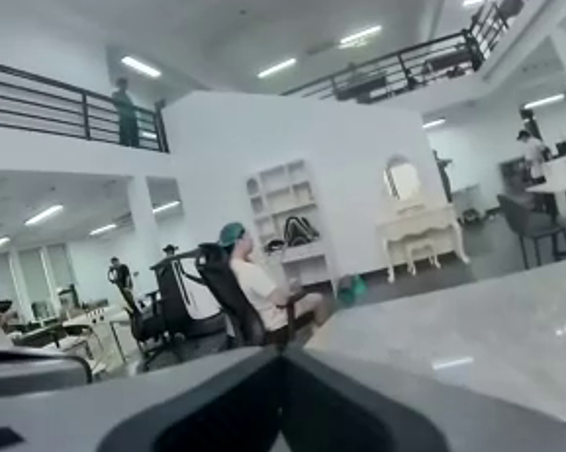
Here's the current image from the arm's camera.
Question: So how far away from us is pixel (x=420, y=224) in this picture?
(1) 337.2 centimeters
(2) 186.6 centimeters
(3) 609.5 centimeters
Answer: (1)

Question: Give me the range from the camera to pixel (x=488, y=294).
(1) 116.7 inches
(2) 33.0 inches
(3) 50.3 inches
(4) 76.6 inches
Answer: (2)

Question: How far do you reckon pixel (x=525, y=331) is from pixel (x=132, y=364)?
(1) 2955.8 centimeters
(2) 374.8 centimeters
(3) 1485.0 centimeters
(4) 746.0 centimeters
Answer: (2)

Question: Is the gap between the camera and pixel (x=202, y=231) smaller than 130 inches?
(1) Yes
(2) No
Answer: (2)

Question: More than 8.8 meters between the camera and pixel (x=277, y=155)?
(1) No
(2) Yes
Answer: (1)

